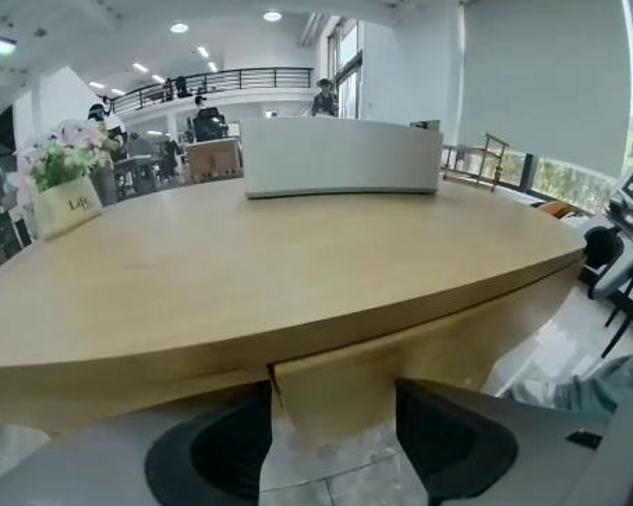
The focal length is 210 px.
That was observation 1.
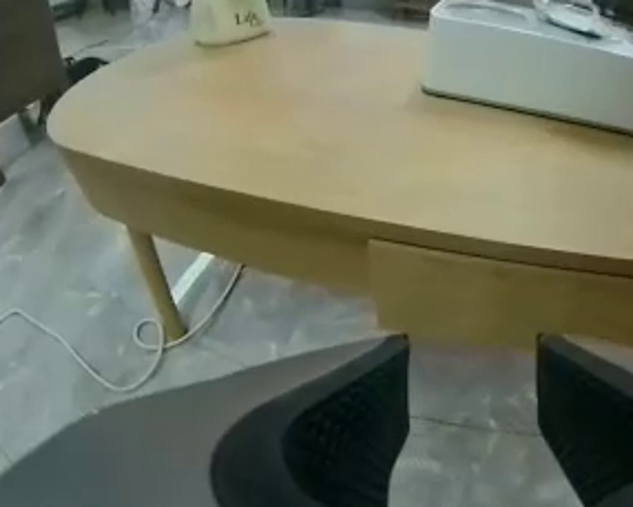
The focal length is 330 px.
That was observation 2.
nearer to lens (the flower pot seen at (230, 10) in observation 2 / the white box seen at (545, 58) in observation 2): The white box
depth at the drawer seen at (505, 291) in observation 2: 19 centimetres
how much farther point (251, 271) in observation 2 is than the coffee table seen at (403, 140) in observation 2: 56 centimetres
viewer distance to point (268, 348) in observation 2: 69 centimetres
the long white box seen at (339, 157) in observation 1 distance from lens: 23 centimetres
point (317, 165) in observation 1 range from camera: 23 centimetres
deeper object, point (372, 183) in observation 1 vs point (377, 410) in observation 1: Point (372, 183) in observation 1
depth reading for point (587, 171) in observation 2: 20 centimetres
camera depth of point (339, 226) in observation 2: 22 centimetres
